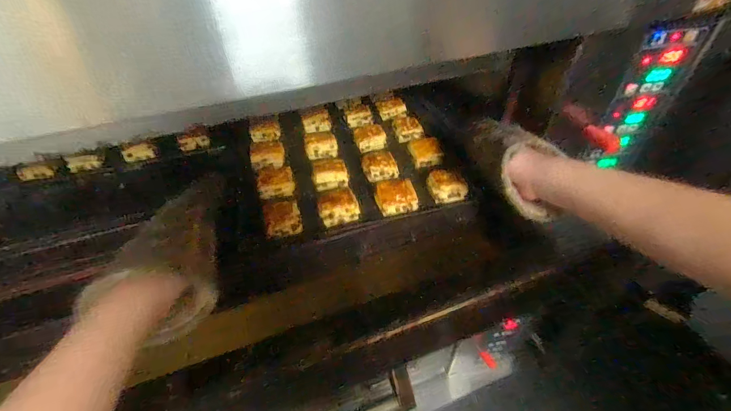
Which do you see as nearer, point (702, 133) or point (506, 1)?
point (702, 133)

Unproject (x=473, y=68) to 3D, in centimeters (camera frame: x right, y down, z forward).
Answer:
(22.3, -28.3, 70.3)

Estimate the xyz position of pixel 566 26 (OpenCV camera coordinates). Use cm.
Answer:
(33.6, -29.8, 56.8)

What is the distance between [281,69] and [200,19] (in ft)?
0.579

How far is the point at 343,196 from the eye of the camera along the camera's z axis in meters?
0.557

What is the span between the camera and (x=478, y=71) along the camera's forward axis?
0.697m

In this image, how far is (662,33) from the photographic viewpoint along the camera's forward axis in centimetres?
50.4

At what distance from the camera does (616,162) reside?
26.21 inches

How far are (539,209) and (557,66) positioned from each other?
302 mm

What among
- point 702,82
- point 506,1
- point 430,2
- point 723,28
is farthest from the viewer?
point 430,2

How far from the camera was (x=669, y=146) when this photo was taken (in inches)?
23.24

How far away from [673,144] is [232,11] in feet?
2.755

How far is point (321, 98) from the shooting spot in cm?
80.4

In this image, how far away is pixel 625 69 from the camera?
555 millimetres

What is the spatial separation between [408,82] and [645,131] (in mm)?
462

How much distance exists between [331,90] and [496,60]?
1.189 ft

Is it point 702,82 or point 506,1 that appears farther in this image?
point 506,1

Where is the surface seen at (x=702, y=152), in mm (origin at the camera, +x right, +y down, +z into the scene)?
(530, -84, 535)

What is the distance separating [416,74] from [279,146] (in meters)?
0.347

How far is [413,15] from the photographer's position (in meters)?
0.718

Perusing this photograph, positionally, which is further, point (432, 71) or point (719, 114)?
point (432, 71)

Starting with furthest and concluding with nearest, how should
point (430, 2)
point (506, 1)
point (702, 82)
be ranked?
point (430, 2), point (506, 1), point (702, 82)

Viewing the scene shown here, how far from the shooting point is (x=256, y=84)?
74.8cm
